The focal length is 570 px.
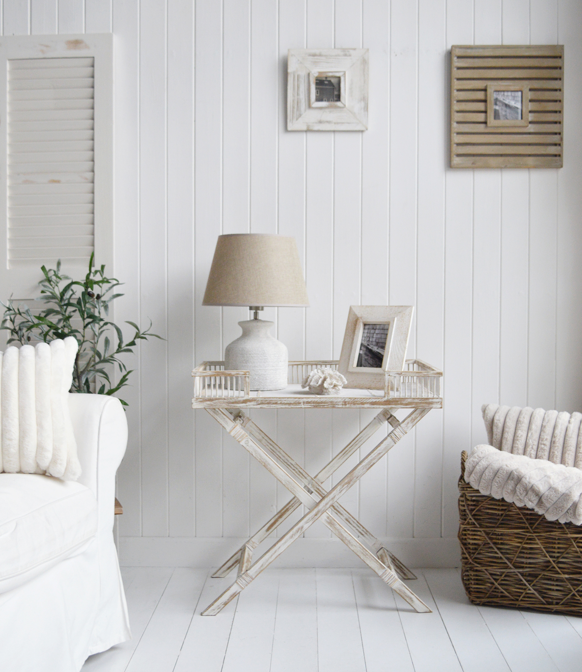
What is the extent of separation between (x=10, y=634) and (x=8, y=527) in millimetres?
217

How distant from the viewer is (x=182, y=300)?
7.25 ft

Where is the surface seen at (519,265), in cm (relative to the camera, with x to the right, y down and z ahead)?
(88, -27, 219)

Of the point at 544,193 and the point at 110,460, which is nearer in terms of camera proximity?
the point at 110,460

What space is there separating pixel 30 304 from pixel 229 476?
1.04 metres

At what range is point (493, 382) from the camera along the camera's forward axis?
2211 mm

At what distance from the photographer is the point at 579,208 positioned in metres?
2.17

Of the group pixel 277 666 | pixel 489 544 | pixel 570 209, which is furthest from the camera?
pixel 570 209

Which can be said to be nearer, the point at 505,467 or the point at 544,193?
the point at 505,467

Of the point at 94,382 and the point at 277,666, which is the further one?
the point at 94,382

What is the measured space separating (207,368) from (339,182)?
875mm

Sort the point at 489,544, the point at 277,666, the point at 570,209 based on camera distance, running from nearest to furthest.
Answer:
the point at 277,666, the point at 489,544, the point at 570,209

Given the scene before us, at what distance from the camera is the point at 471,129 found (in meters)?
2.15

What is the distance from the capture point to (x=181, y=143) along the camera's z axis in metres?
2.19

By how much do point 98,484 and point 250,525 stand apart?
0.81 m

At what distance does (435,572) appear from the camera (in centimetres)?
216

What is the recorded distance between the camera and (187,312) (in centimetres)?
221

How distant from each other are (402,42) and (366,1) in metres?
0.20

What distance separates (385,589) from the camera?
199 centimetres

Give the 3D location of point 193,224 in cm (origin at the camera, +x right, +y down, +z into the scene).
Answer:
(-38, -43, 220)

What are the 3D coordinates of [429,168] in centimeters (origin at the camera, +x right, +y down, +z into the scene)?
(53, -65, 218)

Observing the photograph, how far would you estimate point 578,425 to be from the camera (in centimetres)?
192

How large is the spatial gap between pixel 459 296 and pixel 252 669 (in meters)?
1.46
